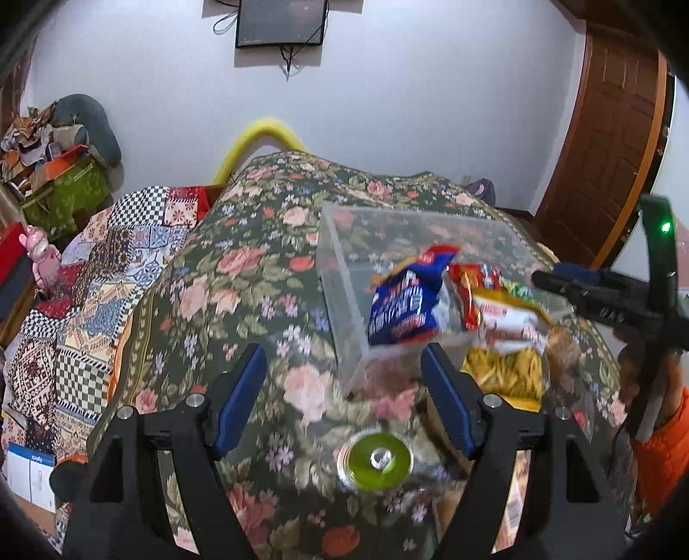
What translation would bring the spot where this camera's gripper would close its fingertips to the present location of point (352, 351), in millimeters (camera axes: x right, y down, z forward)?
(5, 13, 36)

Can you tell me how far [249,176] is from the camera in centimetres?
48.3

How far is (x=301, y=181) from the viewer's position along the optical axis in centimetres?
47.5

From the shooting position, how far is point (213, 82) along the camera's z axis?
35.11 inches

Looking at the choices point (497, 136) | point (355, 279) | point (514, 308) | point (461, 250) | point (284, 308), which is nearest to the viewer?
point (514, 308)

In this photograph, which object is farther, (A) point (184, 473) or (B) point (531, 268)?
(B) point (531, 268)

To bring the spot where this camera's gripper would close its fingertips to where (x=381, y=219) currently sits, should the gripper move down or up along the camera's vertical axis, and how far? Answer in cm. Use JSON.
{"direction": "up", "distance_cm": 9.6}

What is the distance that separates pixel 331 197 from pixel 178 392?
1.190 feet

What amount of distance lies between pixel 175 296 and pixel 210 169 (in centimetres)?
121.9

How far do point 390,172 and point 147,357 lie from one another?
4.984 feet

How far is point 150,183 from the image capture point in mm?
1131

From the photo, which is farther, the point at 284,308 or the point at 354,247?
the point at 354,247

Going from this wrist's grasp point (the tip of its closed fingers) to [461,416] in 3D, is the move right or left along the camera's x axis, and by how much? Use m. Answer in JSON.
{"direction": "right", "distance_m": 0.036}

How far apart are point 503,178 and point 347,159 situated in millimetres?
1214

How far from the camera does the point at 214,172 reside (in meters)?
1.224

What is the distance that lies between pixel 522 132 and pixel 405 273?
198.0 centimetres

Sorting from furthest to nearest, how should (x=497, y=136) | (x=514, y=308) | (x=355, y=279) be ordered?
(x=497, y=136), (x=355, y=279), (x=514, y=308)

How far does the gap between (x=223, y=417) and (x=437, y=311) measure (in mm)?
147

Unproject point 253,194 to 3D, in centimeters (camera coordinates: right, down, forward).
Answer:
(-16.5, -15.0, 44.1)

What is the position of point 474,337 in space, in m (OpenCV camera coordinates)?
(0.086, 0.039, 0.157)

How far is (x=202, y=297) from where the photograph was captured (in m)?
0.263

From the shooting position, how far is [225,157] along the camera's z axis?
118.6cm

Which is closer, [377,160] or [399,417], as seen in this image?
[399,417]

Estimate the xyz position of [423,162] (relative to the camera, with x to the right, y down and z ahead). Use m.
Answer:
(0.479, -0.710, 1.461)

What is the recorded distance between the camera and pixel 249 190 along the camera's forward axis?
45.3cm

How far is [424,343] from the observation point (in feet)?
0.520

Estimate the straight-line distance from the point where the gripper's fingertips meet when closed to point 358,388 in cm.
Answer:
8.8
